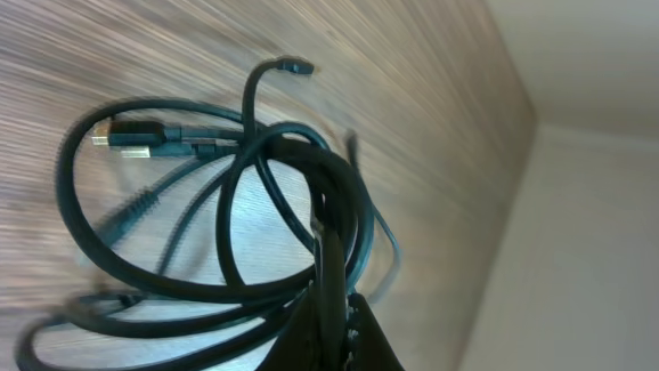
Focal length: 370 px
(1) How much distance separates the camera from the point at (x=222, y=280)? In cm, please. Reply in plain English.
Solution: Seen from the camera, the point at (x=222, y=280) lies at a depth of 26.5 centimeters.
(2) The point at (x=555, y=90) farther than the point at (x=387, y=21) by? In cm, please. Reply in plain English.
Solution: The point at (x=555, y=90) sits deeper in the scene than the point at (x=387, y=21), by 30.7 centimeters.
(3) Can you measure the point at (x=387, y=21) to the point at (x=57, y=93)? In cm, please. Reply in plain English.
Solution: Straight-line distance, the point at (x=387, y=21) to the point at (x=57, y=93): 26.2 centimeters.
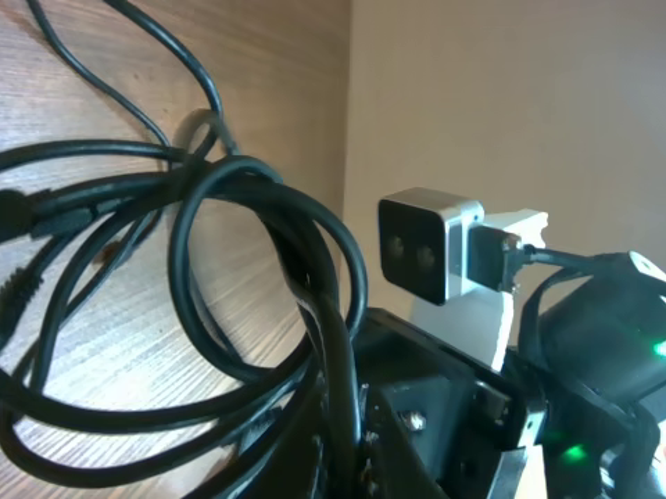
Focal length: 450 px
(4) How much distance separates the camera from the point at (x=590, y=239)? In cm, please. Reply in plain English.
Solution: Seen from the camera, the point at (x=590, y=239) lies at a depth of 75.0 centimeters.
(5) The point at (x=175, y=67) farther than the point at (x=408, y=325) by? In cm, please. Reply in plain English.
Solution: The point at (x=175, y=67) sits deeper in the scene than the point at (x=408, y=325), by 15.9 centimeters.
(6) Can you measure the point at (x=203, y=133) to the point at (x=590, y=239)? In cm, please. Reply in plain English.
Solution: Straight-line distance, the point at (x=203, y=133) to the point at (x=590, y=239): 65.7 centimeters.
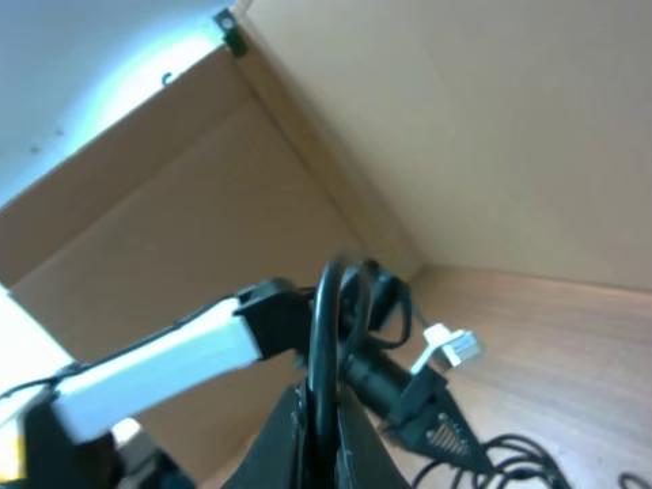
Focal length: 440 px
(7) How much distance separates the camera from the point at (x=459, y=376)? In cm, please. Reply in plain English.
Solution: Seen from the camera, the point at (x=459, y=376) lies at a depth of 76.5 centimeters.
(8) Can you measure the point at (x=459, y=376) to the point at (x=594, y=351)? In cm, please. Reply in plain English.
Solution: Straight-line distance, the point at (x=459, y=376) to the point at (x=594, y=351): 21.6 centimeters.
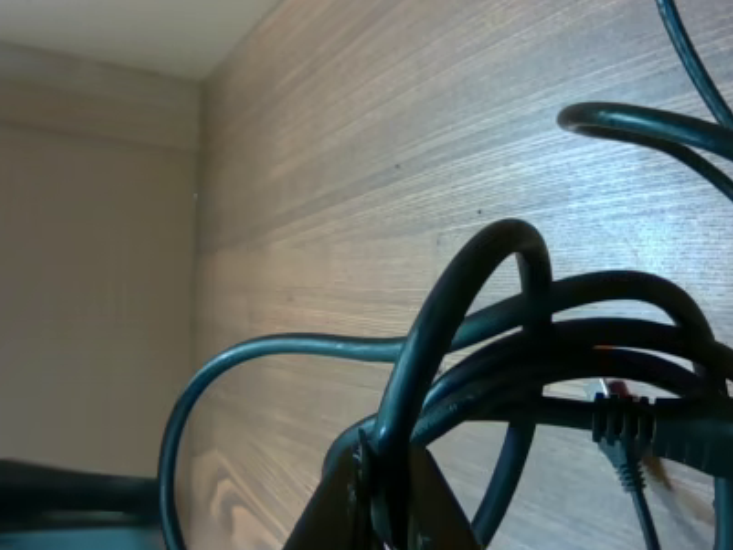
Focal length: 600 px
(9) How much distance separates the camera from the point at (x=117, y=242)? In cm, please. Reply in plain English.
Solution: Seen from the camera, the point at (x=117, y=242) lies at a depth of 89.4 centimeters.
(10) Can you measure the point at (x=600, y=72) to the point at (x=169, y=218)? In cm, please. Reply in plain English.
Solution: Straight-line distance, the point at (x=600, y=72) to the point at (x=169, y=218): 76.6 centimeters.
